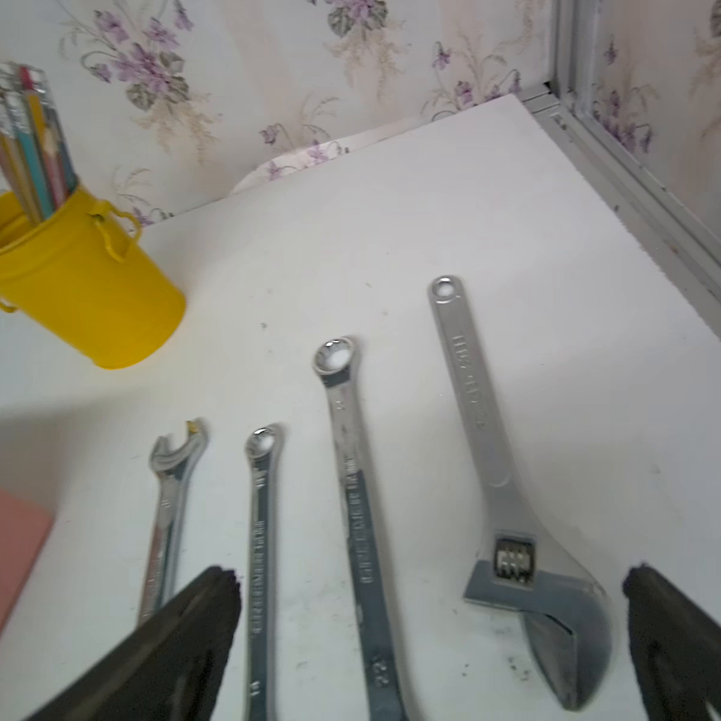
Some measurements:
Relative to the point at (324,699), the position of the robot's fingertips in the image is higher.
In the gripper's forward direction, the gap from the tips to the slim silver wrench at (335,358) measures 20.8cm.
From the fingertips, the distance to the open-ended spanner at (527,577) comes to 12.3cm.
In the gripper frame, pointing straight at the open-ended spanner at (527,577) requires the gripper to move down.
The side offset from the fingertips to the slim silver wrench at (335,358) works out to 6.4cm to the left.
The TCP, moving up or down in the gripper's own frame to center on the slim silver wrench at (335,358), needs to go 4.8cm down.
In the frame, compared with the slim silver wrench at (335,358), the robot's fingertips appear lower.
